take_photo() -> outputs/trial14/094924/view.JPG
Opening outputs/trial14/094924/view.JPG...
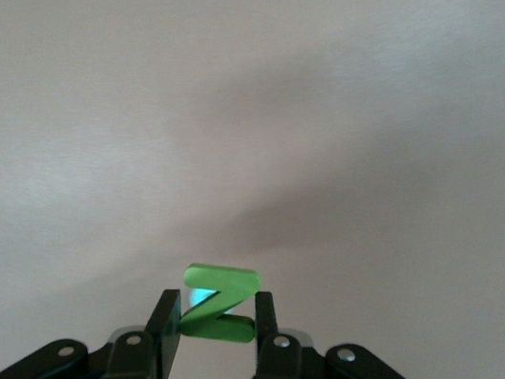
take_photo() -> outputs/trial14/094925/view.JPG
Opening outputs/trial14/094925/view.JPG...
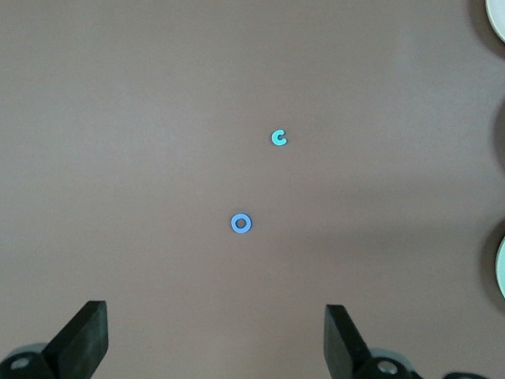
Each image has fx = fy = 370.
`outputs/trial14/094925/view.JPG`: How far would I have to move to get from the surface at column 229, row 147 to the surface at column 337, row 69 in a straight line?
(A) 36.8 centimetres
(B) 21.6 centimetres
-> B
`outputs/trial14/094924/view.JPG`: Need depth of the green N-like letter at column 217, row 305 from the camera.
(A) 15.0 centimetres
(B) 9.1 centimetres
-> A
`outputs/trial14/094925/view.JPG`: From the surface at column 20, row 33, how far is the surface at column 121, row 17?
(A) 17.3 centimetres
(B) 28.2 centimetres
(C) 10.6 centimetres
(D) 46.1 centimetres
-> A
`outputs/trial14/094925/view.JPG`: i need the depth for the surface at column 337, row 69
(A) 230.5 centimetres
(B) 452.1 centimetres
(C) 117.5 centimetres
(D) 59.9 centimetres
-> D
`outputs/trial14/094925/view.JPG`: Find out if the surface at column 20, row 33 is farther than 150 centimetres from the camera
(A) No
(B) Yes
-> A
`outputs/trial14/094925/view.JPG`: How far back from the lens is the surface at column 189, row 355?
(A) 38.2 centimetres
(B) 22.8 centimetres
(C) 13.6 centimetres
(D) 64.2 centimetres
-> D
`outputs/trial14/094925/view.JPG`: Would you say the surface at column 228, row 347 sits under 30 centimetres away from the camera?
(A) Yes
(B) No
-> B
